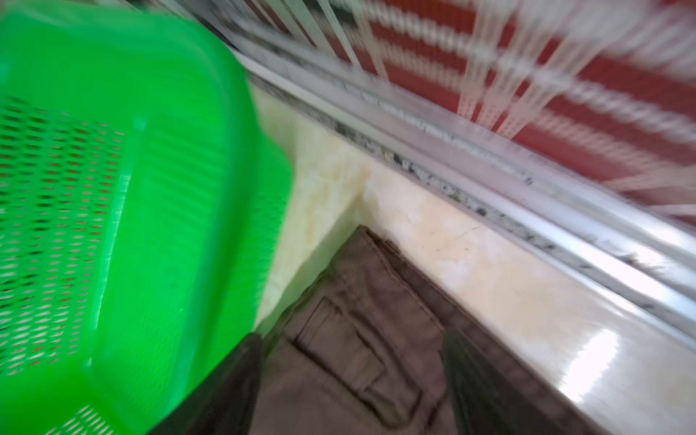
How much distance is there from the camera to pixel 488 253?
0.157m

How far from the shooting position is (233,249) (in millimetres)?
112

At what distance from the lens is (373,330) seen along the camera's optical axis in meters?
0.162

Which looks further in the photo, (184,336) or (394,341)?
(394,341)

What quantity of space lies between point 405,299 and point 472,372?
0.080 metres

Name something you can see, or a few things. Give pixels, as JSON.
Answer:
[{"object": "green plastic mesh basket", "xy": [169, 189]}]

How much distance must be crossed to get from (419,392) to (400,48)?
0.212m

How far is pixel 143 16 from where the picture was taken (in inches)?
4.55

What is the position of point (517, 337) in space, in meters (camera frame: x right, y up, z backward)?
(0.104, -0.071, -0.151)

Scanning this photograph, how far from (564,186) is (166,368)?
1.260ft

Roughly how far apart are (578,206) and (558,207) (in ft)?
0.041

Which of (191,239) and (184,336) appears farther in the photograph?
(191,239)

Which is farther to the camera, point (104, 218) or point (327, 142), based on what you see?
point (104, 218)

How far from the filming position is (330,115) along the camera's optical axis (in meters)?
0.208

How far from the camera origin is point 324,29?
7.85 inches

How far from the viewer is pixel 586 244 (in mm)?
157

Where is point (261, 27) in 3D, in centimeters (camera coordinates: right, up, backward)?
(-9.5, 18.8, -26.2)

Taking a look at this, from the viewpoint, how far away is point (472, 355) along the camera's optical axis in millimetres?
83
